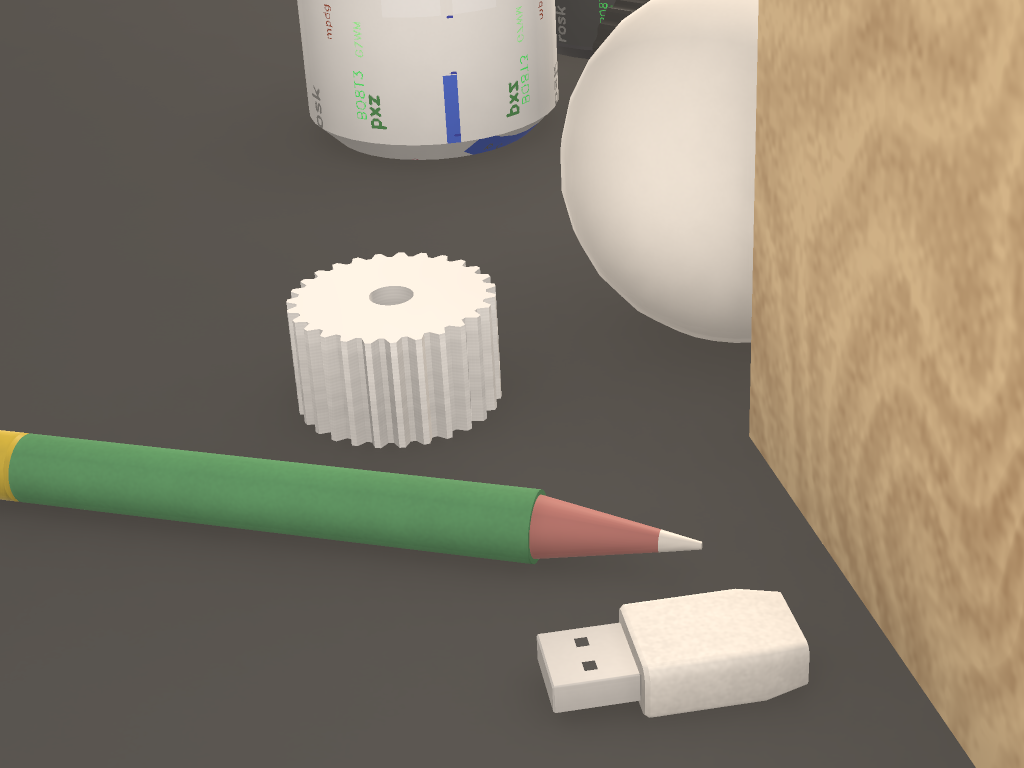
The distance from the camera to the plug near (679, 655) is 22.5 centimetres.
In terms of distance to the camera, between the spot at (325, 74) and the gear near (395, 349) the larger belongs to the spot at (325, 74).
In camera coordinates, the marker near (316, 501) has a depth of 26.2 centimetres.
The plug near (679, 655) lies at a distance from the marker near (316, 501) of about 6.6 centimetres.
